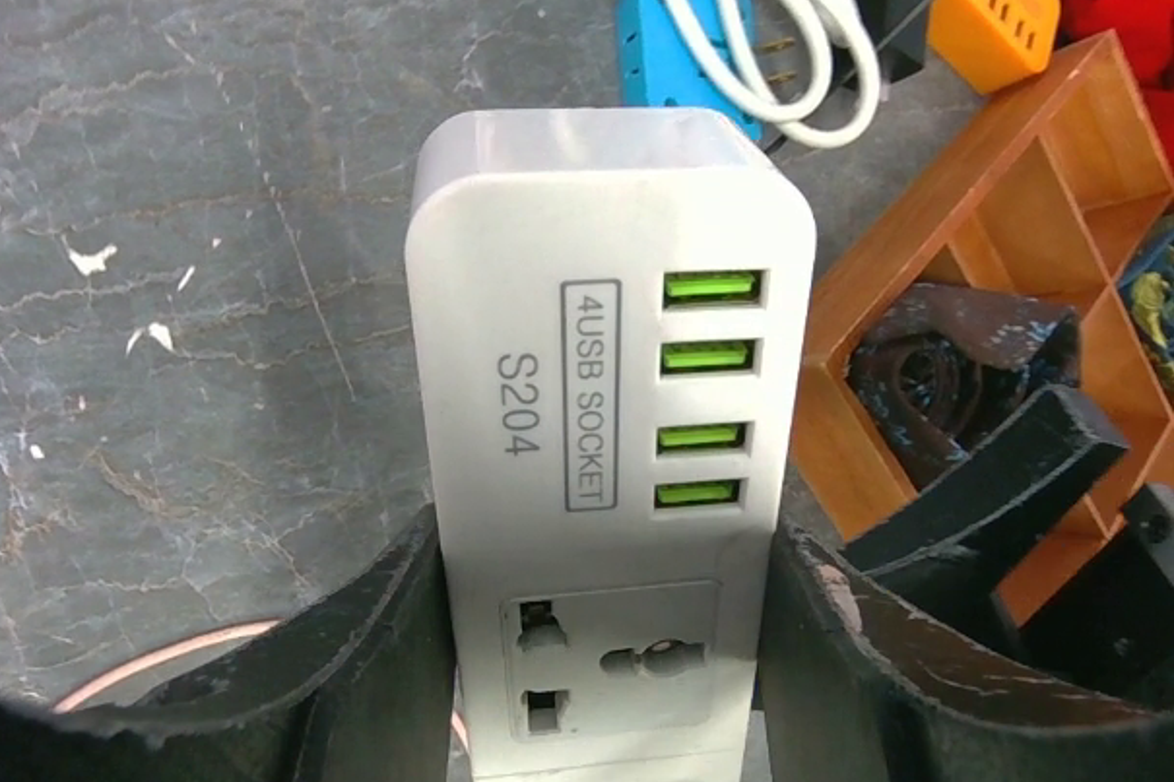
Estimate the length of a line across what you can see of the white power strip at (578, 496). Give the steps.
True size ≈ 4.8 cm
Edge pixels: (435, 496), (779, 496)
Size in the image = 779 - 435 = 344 px
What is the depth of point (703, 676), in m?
0.137
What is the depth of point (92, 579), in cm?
21.9
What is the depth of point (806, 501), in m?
0.350
